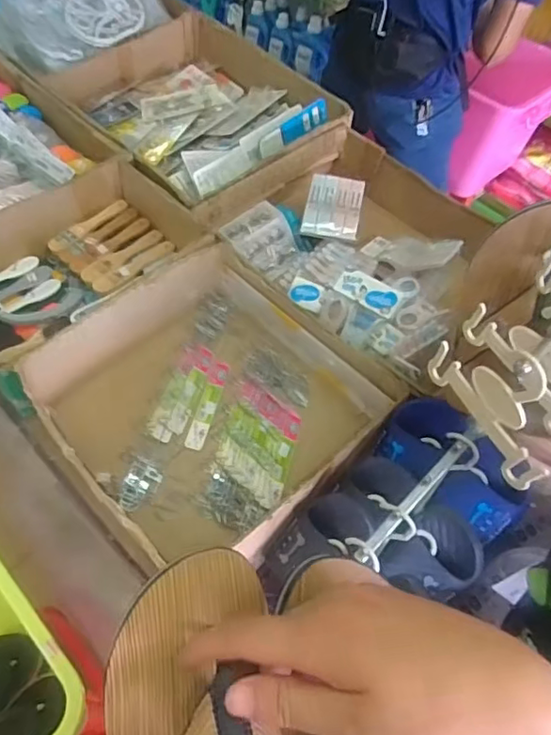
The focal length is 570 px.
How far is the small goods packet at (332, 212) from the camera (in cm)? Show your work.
Edges: (337, 175), (325, 238)
Actual size ≈ 13.3 cm
Size in pixels = √((337 - 325)² + (238 - 175)²) = 64 px
Distance from the camera = focal length × actual size / size in pixels = 570 × 13.3 / 64 = 118.5 cm
